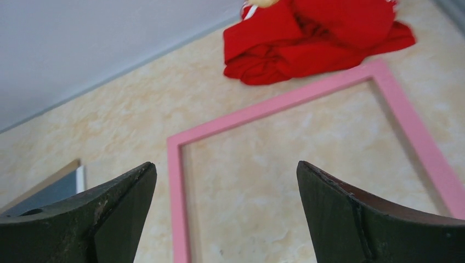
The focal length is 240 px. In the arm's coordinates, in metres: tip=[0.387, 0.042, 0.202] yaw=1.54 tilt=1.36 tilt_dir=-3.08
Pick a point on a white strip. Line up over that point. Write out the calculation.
White strip: pixel (79, 171)
Going straight down, the gripper lands at: (285, 210)
Error right in the image: about -0.399 m
Error up in the image: about 0.096 m
Image right, in the arm's axes = (cos(yaw), sin(yaw)) = (cos(1.54), sin(1.54)) = (0.031, 1.000)
Image up, in the arm's axes = (-sin(yaw), cos(yaw)) = (-1.000, 0.031)
Move = error right * image right + error up * image up = -0.399 * (0.031, 1.000) + 0.096 * (-1.000, 0.031) = (-0.108, -0.396) m
Goal = tip + move = (0.387, 0.042) + (-0.108, -0.396) = (0.279, -0.354) m
Length of the move = sqrt((-0.108)^2 + (-0.396)^2) = 0.410 m
Lined up before moving (within 0.02 m)? 0.410 >= 0.02, so no
